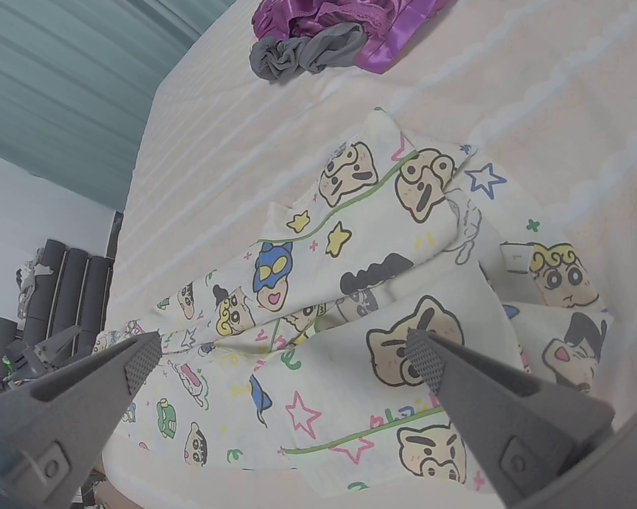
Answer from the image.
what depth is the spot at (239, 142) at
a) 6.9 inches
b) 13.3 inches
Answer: b)
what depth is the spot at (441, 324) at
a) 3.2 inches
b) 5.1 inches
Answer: b)
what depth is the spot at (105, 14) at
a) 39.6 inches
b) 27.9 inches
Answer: b)
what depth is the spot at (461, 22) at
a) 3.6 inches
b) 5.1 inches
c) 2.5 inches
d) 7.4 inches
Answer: d)
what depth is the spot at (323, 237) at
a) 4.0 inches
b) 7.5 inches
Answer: b)
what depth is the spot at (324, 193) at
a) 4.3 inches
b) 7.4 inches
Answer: b)
